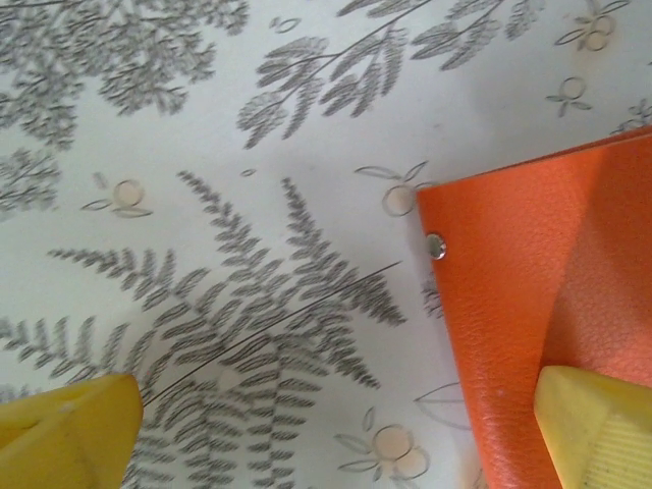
* **the spot at pixel [47, 245] depth from viewpoint:** 11.0 cm.
* **the spot at pixel [334, 465]/the leather located at [531, 295] farther from lens:** The spot at pixel [334, 465].
* **greater camera distance (the spot at pixel [184, 263], the spot at pixel [596, 187]):** The spot at pixel [184, 263].
* **the spot at pixel [184, 263] ↔ the spot at pixel [340, 168] distance:** 5.0 cm.
* **the spot at pixel [251, 204] camera distance:** 10.7 cm.
* **the spot at pixel [218, 404] depth estimate:** 11.1 cm.
